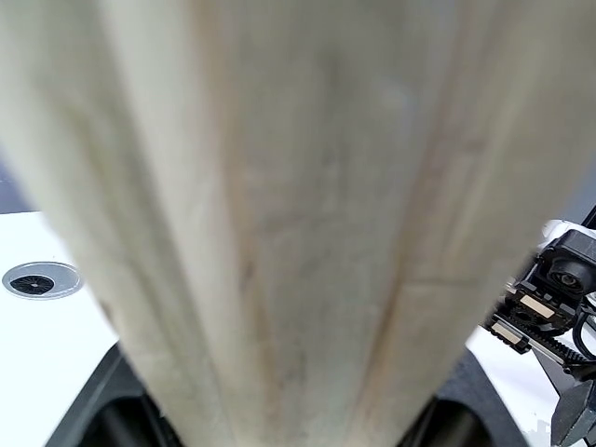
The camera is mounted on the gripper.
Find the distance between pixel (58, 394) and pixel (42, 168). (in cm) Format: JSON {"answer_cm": 21.5}
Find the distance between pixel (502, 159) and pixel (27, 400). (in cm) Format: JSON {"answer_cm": 26.2}
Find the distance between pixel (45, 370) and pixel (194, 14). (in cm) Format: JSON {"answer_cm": 25.4}
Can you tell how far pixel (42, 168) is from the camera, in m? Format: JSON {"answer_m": 0.042}
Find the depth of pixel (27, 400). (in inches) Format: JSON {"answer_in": 6.8}
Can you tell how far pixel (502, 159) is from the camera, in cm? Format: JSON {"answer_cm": 3.9}
